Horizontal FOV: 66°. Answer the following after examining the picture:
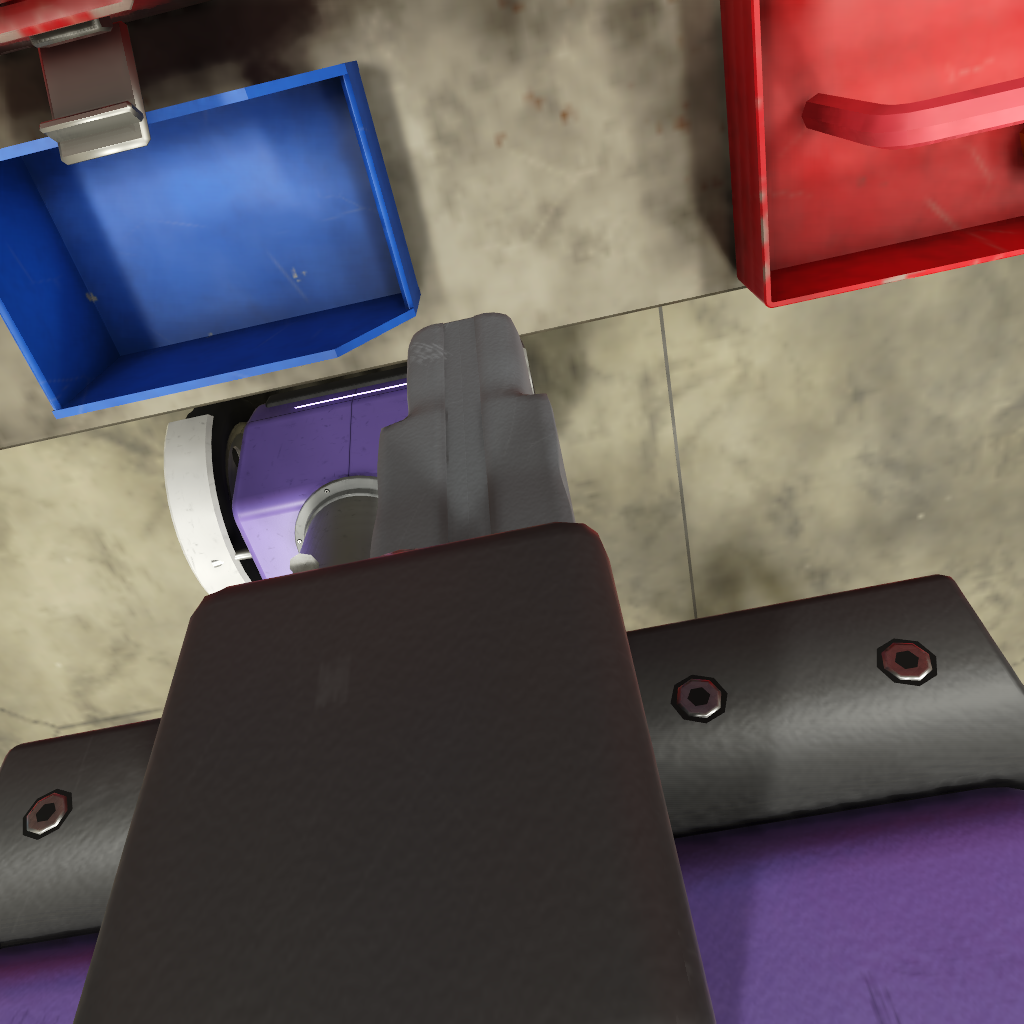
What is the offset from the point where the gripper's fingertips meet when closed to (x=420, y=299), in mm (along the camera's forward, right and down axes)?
(262, -41, -87)

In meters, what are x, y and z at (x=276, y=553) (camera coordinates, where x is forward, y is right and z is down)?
(1.108, -0.332, 0.058)

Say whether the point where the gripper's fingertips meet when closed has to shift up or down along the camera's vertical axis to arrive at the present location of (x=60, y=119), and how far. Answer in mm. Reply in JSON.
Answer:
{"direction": "up", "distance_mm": 101}

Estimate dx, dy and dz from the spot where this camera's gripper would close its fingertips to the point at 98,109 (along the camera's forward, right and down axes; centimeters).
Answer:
(9.8, -12.6, -10.4)

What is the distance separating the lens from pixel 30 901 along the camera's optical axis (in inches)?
2.65

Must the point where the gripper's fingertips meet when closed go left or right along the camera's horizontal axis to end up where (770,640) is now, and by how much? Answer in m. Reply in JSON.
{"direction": "right", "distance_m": 0.031}

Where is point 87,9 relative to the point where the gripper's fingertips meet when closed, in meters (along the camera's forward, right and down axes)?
(0.076, -0.118, -0.122)

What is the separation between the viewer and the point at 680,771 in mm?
64

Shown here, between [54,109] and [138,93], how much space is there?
29 mm

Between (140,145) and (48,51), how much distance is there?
44mm

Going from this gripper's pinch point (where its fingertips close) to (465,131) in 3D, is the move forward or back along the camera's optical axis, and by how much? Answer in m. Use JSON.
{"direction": "forward", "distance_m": 0.221}

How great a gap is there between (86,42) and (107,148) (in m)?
0.04

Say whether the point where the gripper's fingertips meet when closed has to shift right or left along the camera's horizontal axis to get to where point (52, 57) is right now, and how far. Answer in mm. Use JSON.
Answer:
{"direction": "left", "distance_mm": 146}

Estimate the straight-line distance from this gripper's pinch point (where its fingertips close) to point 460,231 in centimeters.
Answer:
27.2

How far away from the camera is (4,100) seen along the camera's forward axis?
0.36 metres

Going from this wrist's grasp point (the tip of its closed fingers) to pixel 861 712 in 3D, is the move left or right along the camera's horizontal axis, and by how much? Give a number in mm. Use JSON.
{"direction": "right", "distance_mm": 36}

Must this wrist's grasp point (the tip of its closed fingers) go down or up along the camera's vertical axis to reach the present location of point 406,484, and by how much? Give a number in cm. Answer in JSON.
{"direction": "down", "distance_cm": 2.2}

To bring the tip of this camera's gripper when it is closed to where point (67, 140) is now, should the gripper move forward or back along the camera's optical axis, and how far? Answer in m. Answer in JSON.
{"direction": "forward", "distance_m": 0.108}

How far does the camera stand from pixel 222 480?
3.751 ft

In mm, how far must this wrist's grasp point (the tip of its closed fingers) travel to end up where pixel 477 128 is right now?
271
